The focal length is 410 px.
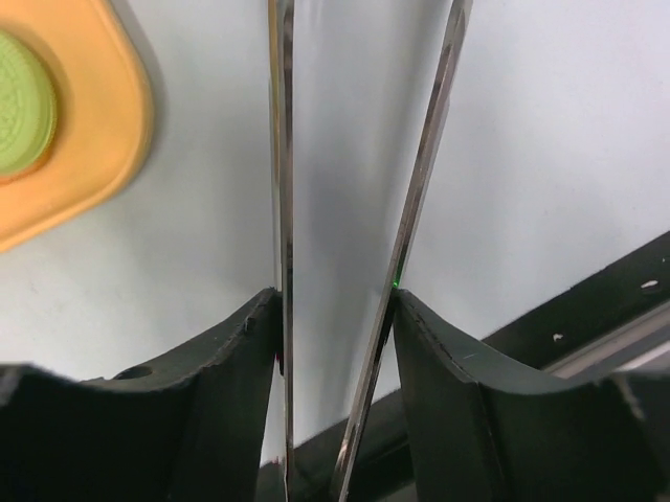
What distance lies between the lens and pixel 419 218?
145 millimetres

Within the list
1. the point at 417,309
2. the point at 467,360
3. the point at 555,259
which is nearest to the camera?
the point at 467,360

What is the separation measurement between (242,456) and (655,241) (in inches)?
6.27

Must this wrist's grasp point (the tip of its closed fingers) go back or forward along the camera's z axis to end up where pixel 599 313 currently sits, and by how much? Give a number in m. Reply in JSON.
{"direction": "forward", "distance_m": 0.020}

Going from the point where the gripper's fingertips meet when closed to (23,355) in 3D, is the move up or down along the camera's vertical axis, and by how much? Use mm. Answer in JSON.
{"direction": "down", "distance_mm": 24}

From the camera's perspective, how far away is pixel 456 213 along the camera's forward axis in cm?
14.4

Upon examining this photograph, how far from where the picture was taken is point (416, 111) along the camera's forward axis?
13.5cm

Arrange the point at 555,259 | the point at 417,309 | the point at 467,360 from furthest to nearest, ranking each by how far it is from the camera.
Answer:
the point at 555,259 → the point at 417,309 → the point at 467,360

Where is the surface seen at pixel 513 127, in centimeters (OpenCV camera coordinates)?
(5.8, -4.2, 13.6)

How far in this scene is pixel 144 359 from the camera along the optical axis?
0.162 metres

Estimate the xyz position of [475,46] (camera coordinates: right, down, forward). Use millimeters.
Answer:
(43, -66, 129)

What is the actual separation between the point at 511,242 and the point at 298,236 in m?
0.076

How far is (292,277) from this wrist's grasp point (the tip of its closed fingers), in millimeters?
18

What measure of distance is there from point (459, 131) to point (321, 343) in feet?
0.298

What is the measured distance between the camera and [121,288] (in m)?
0.153

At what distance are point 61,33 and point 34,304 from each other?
3.86 inches

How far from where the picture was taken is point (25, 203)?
0.465 ft

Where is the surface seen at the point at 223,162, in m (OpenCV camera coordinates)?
(-0.040, -0.031, 0.140)

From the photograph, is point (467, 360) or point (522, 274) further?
point (522, 274)

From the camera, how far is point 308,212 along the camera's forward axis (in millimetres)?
145

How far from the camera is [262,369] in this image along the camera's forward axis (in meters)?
0.117

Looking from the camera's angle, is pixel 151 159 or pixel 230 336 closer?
pixel 230 336

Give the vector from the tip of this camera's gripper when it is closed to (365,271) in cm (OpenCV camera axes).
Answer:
(1.1, -1.0, 0.1)

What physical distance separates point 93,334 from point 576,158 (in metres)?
0.189

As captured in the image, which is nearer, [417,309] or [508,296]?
[417,309]

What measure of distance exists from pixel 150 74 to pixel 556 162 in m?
0.138

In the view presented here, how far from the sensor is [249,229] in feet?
0.481
